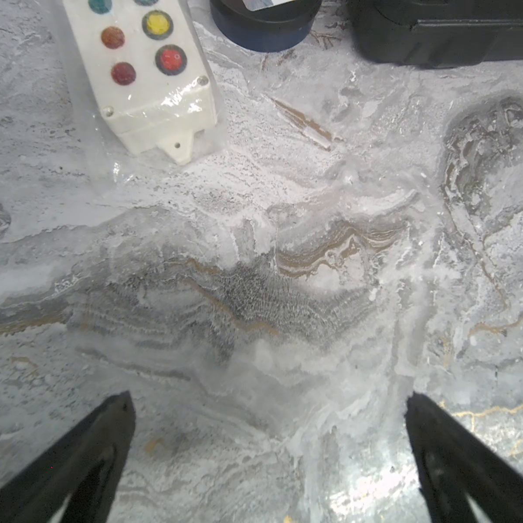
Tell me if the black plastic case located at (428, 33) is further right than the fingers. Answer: yes
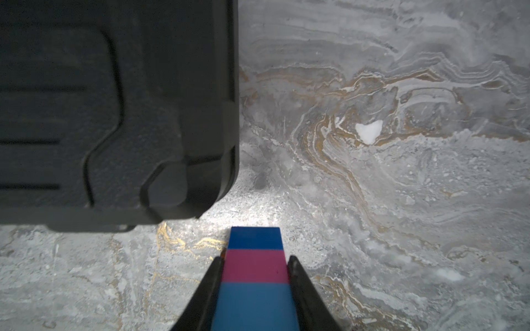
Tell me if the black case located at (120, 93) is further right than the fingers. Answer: no
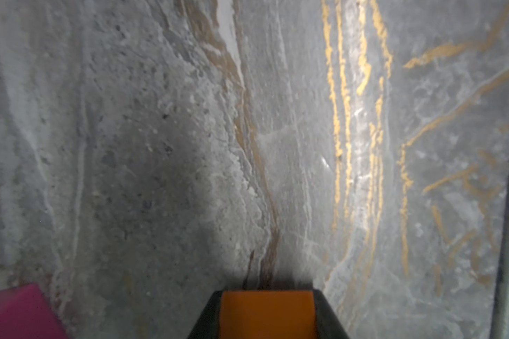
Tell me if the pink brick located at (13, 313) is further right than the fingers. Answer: no
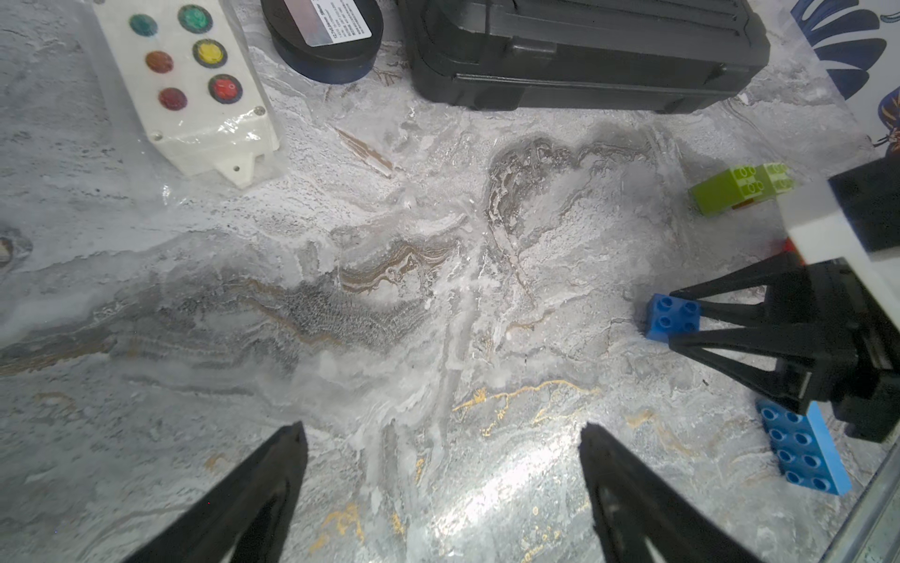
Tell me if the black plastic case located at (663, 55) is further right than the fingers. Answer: yes
